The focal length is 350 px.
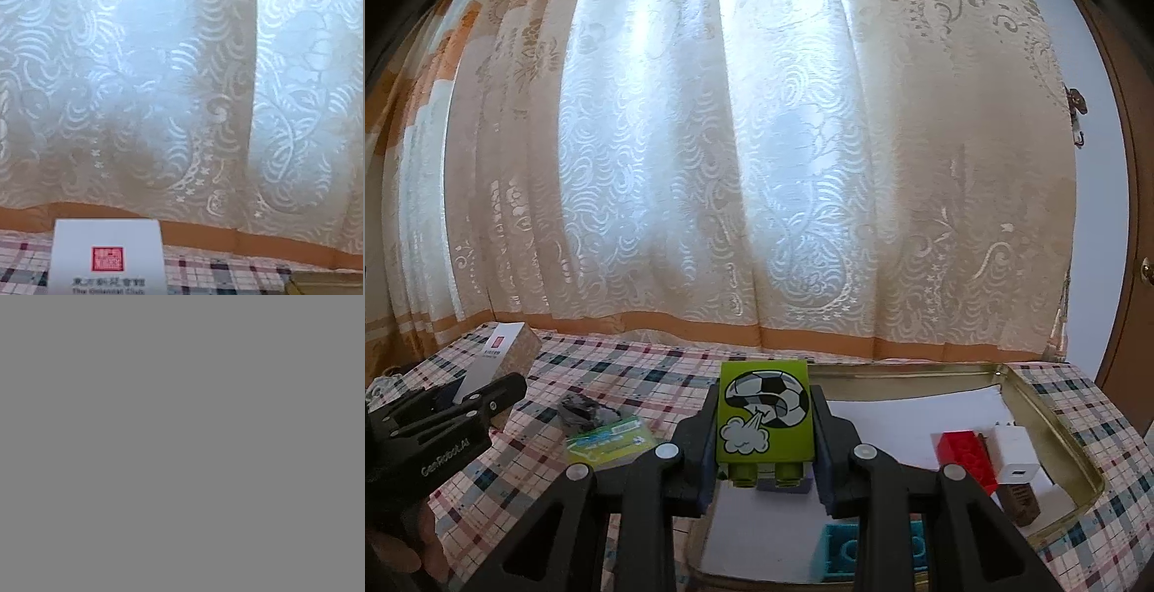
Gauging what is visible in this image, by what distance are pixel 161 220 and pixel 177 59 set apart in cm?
17.3

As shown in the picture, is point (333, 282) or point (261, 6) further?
point (261, 6)

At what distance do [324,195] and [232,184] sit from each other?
0.383ft

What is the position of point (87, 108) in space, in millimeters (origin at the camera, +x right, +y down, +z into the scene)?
(-98, -44, 357)

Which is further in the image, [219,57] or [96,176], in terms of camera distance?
[96,176]

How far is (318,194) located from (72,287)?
13.71 inches

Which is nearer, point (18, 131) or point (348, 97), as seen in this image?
point (18, 131)

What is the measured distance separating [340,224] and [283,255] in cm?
8.7

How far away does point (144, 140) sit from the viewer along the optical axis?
0.359 meters

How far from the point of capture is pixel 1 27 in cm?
28.2

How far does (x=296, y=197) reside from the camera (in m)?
0.384

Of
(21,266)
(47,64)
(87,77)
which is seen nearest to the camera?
(21,266)

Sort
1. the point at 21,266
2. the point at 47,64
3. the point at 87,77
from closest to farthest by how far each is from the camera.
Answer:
the point at 21,266 → the point at 47,64 → the point at 87,77

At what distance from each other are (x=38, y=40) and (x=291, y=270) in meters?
0.373

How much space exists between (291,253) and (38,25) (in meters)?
0.380

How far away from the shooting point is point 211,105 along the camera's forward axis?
1.111 feet

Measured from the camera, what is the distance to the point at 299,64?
34.9 centimetres

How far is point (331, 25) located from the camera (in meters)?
0.336

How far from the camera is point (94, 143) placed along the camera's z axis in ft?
1.199

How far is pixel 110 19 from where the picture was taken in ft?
1.145

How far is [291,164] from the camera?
0.373 metres

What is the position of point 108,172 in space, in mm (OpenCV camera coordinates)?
(-80, 27, 370)

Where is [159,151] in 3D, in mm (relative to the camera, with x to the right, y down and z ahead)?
(-23, 4, 357)
